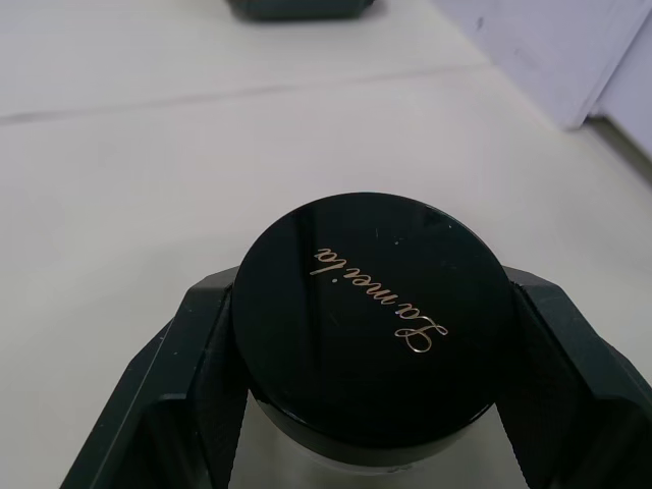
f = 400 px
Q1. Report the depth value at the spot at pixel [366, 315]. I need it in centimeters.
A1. 7.0 centimeters

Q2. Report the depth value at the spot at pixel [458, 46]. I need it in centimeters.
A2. 23.7 centimeters

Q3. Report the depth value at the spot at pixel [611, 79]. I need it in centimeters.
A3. 16.0 centimeters

